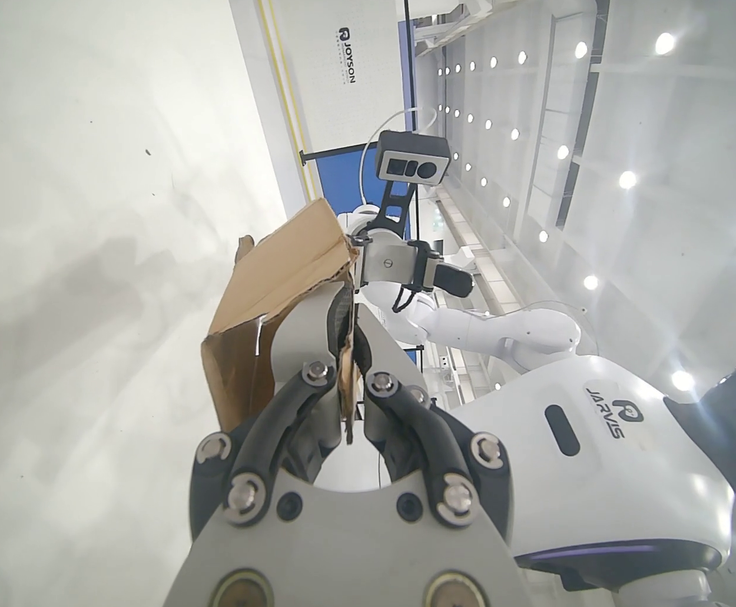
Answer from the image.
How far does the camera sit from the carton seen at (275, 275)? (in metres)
0.124 m
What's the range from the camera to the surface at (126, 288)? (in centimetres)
23.5 cm
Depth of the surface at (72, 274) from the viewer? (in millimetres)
188 mm
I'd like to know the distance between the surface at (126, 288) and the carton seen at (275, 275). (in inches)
8.2 in
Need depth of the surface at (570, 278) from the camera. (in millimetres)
5070 mm
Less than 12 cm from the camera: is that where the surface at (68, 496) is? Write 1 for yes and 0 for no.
0
